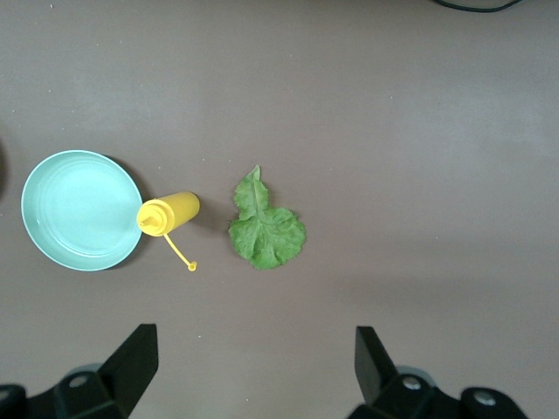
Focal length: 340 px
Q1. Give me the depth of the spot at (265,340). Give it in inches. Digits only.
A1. 23.6

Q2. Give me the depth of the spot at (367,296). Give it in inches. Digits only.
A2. 23.0

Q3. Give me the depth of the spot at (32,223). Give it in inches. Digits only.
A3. 21.7

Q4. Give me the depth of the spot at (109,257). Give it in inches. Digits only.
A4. 22.1

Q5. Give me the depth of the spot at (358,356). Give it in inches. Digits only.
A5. 5.6

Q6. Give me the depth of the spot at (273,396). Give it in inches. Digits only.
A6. 24.4

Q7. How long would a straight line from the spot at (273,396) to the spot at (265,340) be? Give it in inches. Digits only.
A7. 4.5

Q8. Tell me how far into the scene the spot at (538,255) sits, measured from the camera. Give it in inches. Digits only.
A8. 22.4

